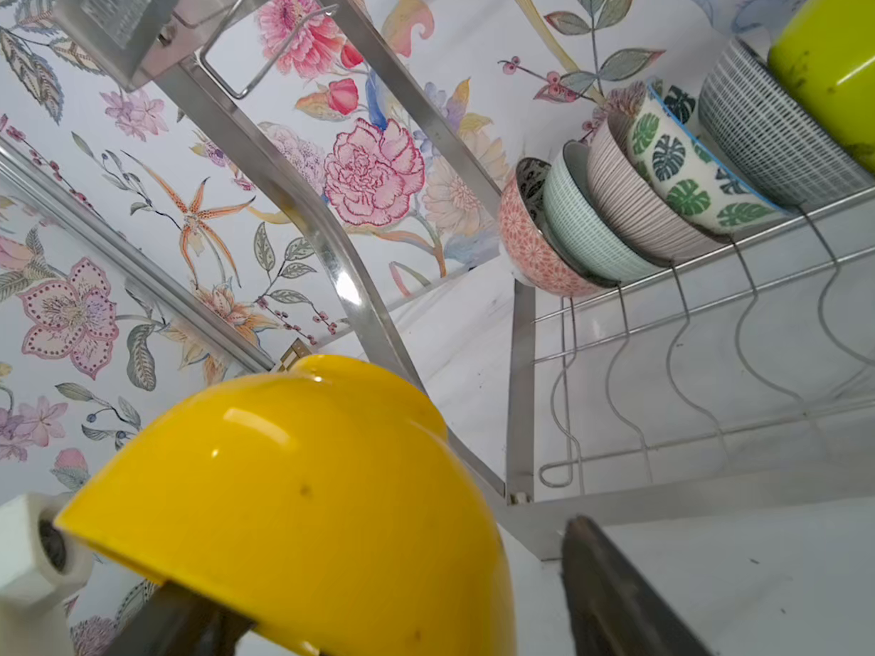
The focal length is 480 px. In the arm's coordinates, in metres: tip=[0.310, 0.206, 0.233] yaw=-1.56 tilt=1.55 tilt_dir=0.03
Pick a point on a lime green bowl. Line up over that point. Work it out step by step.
Lime green bowl: at (854, 62)
Spot straight below the gripper: (393, 546)
Error right in the image ≈ 0.214 m
Error up in the image ≈ 0.194 m
Image right, in the arm's axes = (cos(yaw), sin(yaw)) = (cos(-1.56), sin(-1.56)) = (0.011, -1.000)
Image up, in the arm's axes = (-sin(yaw), cos(yaw)) = (1.000, 0.011)
Move = error right × image right + error up × image up = 0.214 × (0.011, -1.000) + 0.194 × (1.000, 0.011) = (0.196, -0.212) m
Target = tip + move = (0.310, 0.206) + (0.196, -0.212) = (0.506, -0.006) m
Length of the move = √(0.196² + (-0.212)²) = 0.289 m
Lined up already (within 0.02 m)? 0.289 ≥ 0.02, so no
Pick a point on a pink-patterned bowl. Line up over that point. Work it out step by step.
Pink-patterned bowl: at (537, 261)
Spot straight below the gripper: (393, 546)
Error right in the image ≈ 0.035 m
Error up in the image ≈ 0.245 m
Image right, in the arm's axes = (cos(yaw), sin(yaw)) = (cos(-1.56), sin(-1.56)) = (0.011, -1.000)
Image up, in the arm's axes = (-sin(yaw), cos(yaw)) = (1.000, 0.011)
Move = error right × image right + error up × image up = 0.035 × (0.011, -1.000) + 0.245 × (1.000, 0.011) = (0.245, -0.032) m
Target = tip + move = (0.310, 0.206) + (0.245, -0.032) = (0.555, 0.174) m
Length of the move = √(0.245² + (-0.032)²) = 0.247 m
Lined up already (within 0.02 m)? 0.247 ≥ 0.02, so no
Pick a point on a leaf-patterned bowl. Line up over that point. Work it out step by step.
Leaf-patterned bowl: at (683, 168)
Spot straight below the gripper: (393, 546)
Error right in the image ≈ 0.133 m
Error up in the image ≈ 0.215 m
Image right, in the arm's axes = (cos(yaw), sin(yaw)) = (cos(-1.56), sin(-1.56)) = (0.011, -1.000)
Image up, in the arm's axes = (-sin(yaw), cos(yaw)) = (1.000, 0.011)
Move = error right × image right + error up × image up = 0.133 × (0.011, -1.000) + 0.215 × (1.000, 0.011) = (0.216, -0.131) m
Target = tip + move = (0.310, 0.206) + (0.216, -0.131) = (0.526, 0.075) m
Length of the move = √(0.216² + (-0.131)²) = 0.253 m
Lined up already (within 0.02 m)? 0.253 ≥ 0.02, so no
